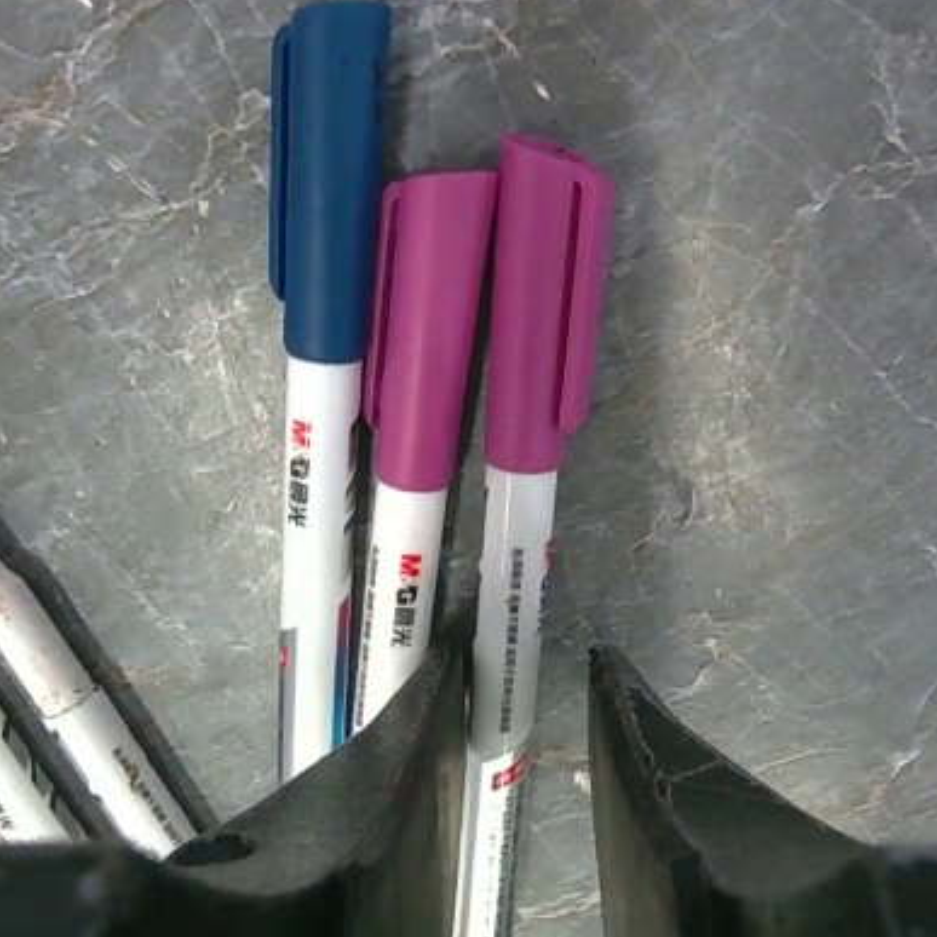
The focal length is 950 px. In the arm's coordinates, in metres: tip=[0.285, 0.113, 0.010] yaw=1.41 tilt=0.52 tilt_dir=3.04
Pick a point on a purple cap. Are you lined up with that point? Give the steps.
Purple cap: pixel (437, 216)
Where the gripper would land: (525, 678)
Offset right in the picture ≈ -0.011 m
Offset up in the picture ≈ 0.068 m
Picture right, in the arm's axes = (cos(yaw), sin(yaw)) = (cos(1.41), sin(1.41)) = (0.160, 0.987)
Picture up, in the arm's axes = (-sin(yaw), cos(yaw)) = (-0.987, 0.160)
Move = offset right · picture right + offset up · picture up = -0.011 · (0.160, 0.987) + 0.068 · (-0.987, 0.160) = (-0.069, 0.000) m
New position = tip + move = (0.285, 0.113) + (-0.069, 0.000) = (0.216, 0.113) m
Distance to move = √((-0.069)² + 0.000²) = 0.069 m
Lined up (within 0.02 m)? 0.069 ≥ 0.02, so no
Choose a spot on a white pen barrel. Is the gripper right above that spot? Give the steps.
White pen barrel: pixel (405, 519)
Where the gripper would land: (525, 678)
Offset right in the picture ≈ -0.017 m
Offset up in the picture ≈ 0.029 m
Picture right, in the arm's axes = (cos(yaw), sin(yaw)) = (cos(1.41), sin(1.41)) = (0.160, 0.987)
Picture up, in the arm's axes = (-sin(yaw), cos(yaw)) = (-0.987, 0.160)
Move = offset right · picture right + offset up · picture up = -0.017 · (0.160, 0.987) + 0.029 · (-0.987, 0.160) = (-0.031, -0.012) m
New position = tip + move = (0.285, 0.113) + (-0.031, -0.012) = (0.254, 0.101) m
Distance to move = √((-0.031)² + (-0.012)²) = 0.033 m
Lined up (within 0.02 m)? 0.033 ≥ 0.02, so no
